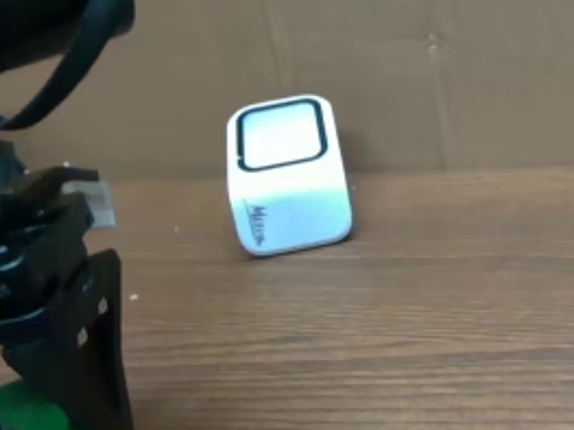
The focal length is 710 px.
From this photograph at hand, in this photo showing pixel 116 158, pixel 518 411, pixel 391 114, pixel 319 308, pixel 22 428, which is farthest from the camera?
pixel 116 158

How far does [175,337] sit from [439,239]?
0.662 ft

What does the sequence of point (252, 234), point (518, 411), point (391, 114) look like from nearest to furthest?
1. point (518, 411)
2. point (252, 234)
3. point (391, 114)

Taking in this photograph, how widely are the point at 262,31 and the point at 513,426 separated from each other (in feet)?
1.446

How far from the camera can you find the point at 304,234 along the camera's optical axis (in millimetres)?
551

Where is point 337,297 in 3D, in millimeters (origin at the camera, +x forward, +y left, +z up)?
(486, -36, -57)

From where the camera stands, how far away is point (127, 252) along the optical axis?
0.630m

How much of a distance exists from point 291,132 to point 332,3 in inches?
5.11

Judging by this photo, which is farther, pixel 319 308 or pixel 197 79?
pixel 197 79

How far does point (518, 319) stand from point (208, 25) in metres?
0.417

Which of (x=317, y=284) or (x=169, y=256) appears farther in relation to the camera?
(x=169, y=256)

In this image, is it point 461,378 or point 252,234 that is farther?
point 252,234

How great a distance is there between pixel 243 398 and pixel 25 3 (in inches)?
9.76

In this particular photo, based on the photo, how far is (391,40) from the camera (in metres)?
0.609

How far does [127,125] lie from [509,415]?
551 millimetres

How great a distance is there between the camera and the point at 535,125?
58.9 centimetres

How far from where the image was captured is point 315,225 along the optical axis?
0.549 m

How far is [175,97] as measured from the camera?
0.737m

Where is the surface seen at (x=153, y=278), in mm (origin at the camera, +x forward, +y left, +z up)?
(575, 101, -49)

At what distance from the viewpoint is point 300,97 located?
24.12 inches

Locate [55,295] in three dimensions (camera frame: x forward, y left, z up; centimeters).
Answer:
(26.3, 8.0, -2.8)

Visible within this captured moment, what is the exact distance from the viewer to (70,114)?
807 millimetres

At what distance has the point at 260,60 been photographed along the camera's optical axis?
674mm
